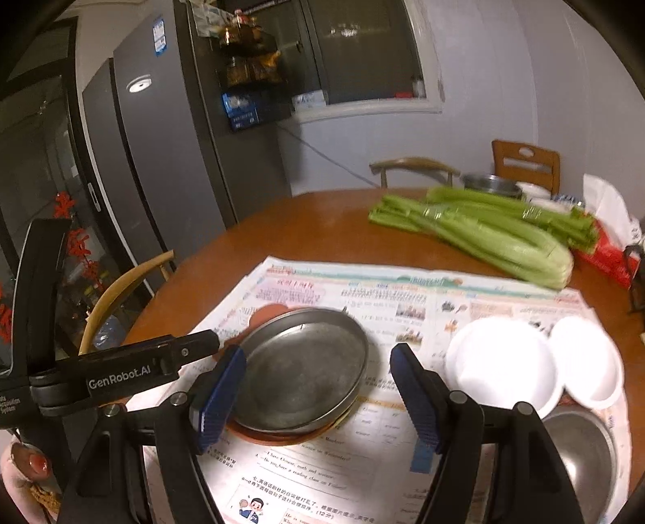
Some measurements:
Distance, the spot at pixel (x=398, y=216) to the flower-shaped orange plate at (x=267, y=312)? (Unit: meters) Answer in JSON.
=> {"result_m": 0.321}
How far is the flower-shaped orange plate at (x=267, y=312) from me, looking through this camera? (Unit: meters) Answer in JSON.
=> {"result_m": 0.274}
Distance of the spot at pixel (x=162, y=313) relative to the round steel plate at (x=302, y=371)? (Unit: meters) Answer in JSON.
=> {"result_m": 0.298}
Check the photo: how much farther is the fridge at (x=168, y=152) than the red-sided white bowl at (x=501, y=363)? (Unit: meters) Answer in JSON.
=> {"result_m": 0.620}
